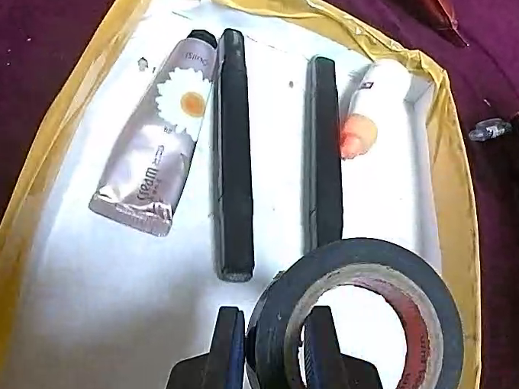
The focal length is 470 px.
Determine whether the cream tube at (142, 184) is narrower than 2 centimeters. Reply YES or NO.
NO

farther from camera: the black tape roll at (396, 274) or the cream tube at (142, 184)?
It's the cream tube.

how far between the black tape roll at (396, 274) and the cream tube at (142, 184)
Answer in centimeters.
That's roughly 11.7 centimeters.

